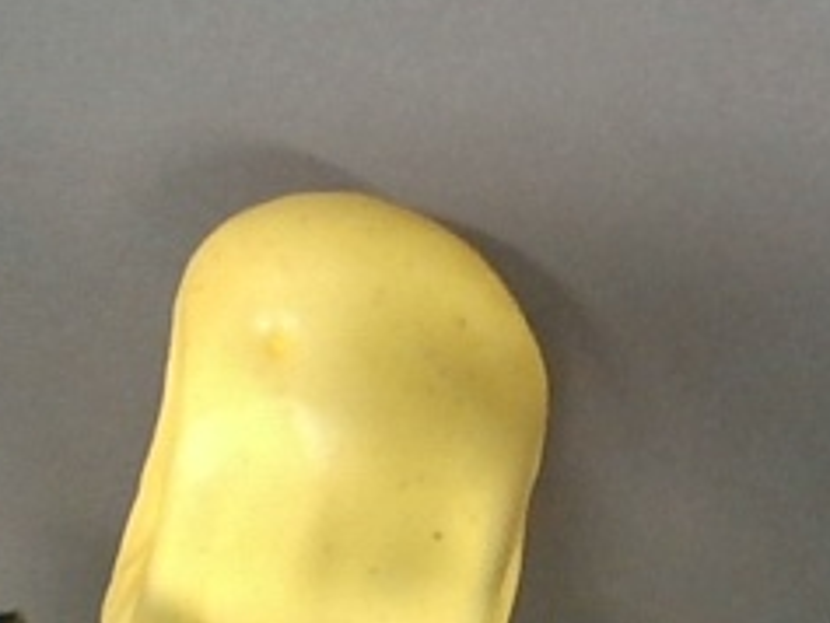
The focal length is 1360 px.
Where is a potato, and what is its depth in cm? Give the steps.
Position in the image: (309, 600)
Opposite edges: (139, 490), (517, 579)
Size in pixels = √((517 − 139)² + (579 − 490)²) = 388 px
Physical size ≈ 4.9 cm
Depth = focal length × physical size ÷ size in pixels = 1360 × 4.9 ÷ 388 = 17.2 cm
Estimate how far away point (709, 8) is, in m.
0.18
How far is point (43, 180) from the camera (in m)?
0.19
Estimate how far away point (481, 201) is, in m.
0.19
